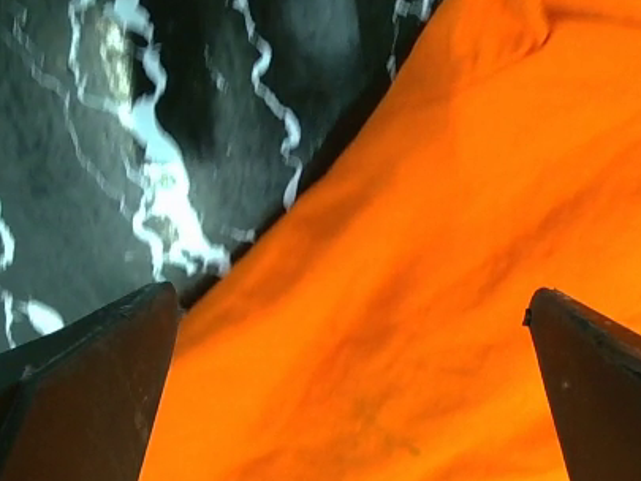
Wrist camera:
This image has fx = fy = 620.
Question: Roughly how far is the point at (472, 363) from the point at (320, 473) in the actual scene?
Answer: 6.6 cm.

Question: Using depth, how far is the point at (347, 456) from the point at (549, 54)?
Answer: 14.7 cm.

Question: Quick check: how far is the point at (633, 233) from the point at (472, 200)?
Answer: 5.3 cm.

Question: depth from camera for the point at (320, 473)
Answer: 22.0 cm.

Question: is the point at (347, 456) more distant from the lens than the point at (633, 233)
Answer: Yes.

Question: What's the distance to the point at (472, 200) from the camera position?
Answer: 18.6 cm.

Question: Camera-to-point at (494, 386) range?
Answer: 21.2 cm.

